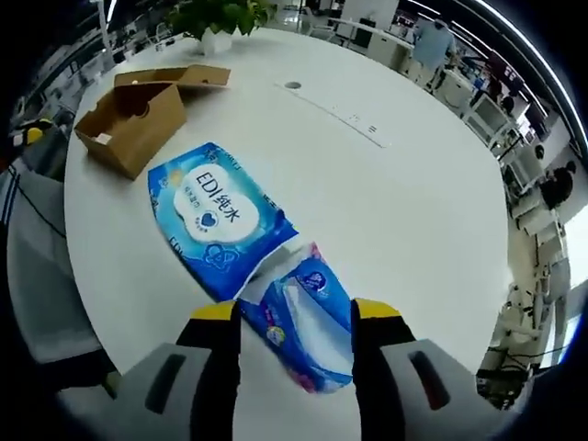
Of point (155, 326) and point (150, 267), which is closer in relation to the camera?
point (155, 326)

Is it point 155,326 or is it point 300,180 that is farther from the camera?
point 300,180

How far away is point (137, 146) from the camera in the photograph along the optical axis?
208 mm

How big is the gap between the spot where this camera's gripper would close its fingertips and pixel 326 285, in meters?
0.031

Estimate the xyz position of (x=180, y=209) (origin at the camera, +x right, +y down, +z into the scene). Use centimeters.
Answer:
(-12.1, -0.7, 18.0)

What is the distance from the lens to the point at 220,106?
323 mm

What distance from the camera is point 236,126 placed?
0.298 meters

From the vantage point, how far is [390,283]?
213mm

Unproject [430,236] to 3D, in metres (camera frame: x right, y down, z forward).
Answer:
(0.211, 0.031, 0.248)

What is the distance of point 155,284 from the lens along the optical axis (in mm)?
180

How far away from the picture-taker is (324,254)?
0.222m

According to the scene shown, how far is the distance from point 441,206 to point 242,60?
666 mm

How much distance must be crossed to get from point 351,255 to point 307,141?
18.8 cm

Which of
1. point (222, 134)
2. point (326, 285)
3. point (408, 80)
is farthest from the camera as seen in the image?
point (408, 80)

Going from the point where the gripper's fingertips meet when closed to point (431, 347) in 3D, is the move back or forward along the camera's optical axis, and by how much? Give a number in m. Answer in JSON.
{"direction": "back", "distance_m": 0.081}

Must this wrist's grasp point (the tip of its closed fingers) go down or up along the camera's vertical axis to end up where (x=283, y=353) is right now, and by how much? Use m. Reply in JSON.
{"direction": "down", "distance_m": 0.059}

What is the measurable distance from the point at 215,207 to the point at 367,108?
38.9cm

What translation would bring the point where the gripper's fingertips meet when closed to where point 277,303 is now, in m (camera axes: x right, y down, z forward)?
(-0.025, 0.015, 0.018)

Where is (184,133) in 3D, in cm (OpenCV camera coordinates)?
(-19.8, -14.9, 28.3)

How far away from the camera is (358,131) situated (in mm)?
327

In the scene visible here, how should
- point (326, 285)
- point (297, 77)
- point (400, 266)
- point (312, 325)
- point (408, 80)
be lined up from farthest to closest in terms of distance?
point (408, 80)
point (297, 77)
point (400, 266)
point (326, 285)
point (312, 325)

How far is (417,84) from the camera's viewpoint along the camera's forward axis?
162.5 cm

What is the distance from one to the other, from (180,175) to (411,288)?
32.6 centimetres

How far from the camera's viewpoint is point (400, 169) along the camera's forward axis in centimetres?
29.8

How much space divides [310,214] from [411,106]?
1.626ft

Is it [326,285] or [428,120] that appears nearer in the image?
[326,285]

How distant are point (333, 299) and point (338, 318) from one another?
0.016m
